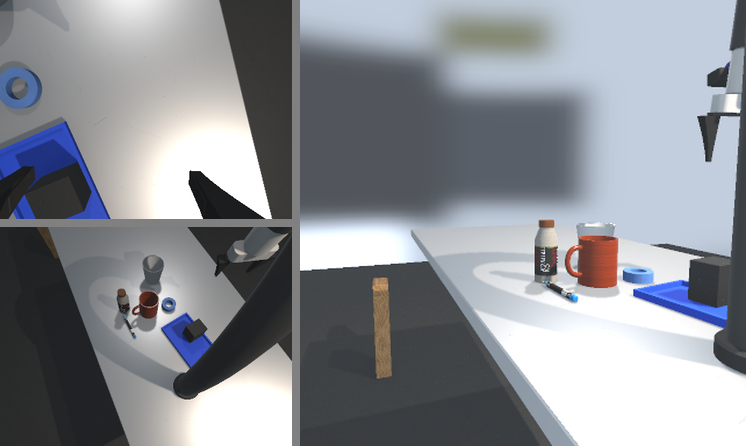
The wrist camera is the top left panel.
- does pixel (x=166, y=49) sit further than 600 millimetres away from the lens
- no
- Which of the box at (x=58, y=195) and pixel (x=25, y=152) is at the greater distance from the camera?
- pixel (x=25, y=152)
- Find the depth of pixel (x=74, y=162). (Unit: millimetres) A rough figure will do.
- 373 millimetres
